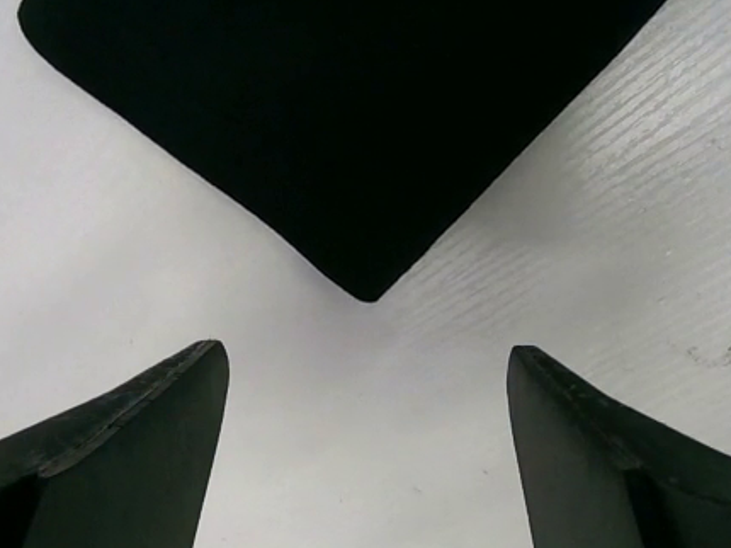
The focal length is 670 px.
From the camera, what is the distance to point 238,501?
0.239 meters

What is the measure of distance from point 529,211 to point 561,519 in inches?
3.47

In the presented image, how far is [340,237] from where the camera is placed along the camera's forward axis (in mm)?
184

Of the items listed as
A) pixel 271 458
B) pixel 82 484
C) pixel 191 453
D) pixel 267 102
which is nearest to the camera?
pixel 82 484

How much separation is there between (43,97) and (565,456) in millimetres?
159

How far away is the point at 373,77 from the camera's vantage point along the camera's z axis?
0.161 m

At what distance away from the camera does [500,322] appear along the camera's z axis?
189 mm

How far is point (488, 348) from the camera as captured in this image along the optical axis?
0.193m

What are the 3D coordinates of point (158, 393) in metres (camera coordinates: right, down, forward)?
(-0.034, 0.020, 0.111)

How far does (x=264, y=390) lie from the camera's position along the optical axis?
0.214 metres

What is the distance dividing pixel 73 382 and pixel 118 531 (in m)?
0.147

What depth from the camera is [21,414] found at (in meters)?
0.237

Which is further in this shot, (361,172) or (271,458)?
(271,458)

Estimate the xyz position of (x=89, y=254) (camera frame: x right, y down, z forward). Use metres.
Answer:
(-0.082, -0.006, 0.201)

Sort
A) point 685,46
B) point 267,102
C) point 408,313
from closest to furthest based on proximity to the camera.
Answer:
1. point 685,46
2. point 267,102
3. point 408,313

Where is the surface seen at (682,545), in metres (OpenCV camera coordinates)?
(0.032, 0.027, 0.064)

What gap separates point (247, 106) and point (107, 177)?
48mm

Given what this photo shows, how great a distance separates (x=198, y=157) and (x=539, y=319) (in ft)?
0.341

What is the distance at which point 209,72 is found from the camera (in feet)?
0.548

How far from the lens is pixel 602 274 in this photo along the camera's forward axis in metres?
0.177

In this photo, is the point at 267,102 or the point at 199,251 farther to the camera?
the point at 199,251

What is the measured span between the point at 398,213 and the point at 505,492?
10.4 cm

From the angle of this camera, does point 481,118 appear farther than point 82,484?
Yes
